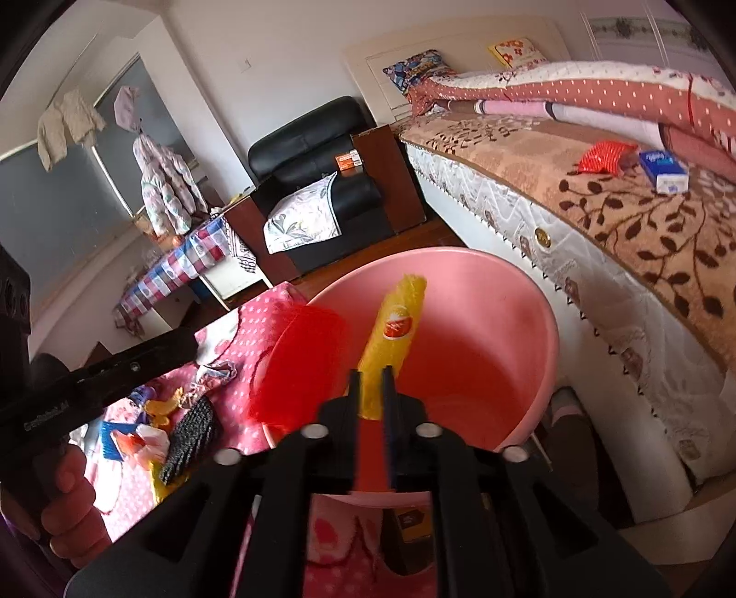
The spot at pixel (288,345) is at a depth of 23.3 centimeters.
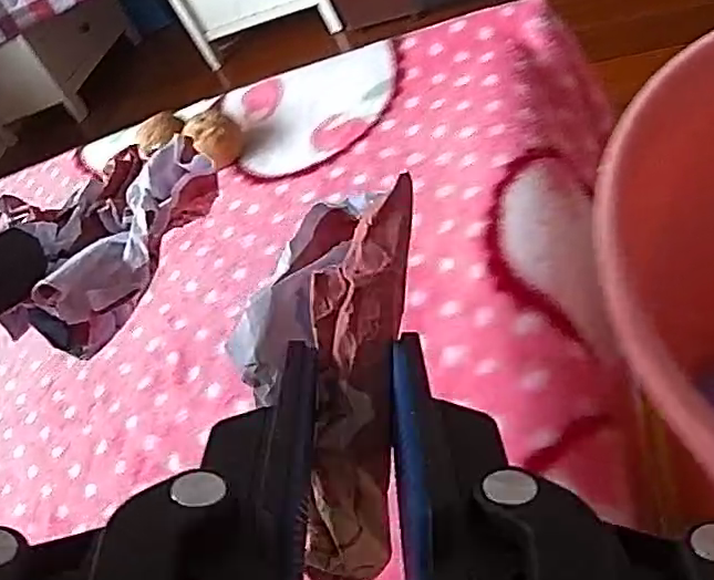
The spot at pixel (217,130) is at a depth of 35.9 centimeters.
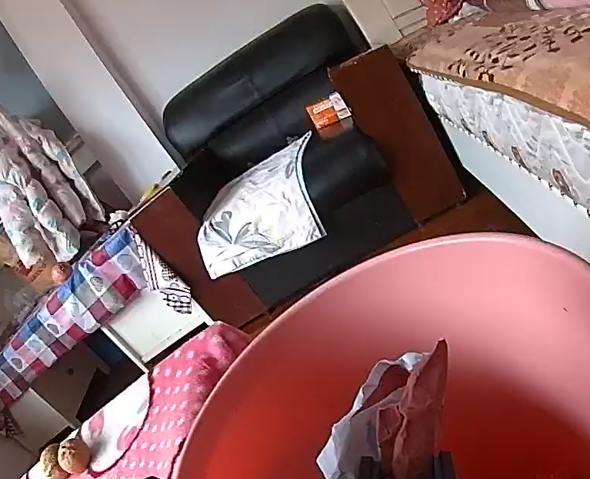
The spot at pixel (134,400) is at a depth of 40.2 centimeters.
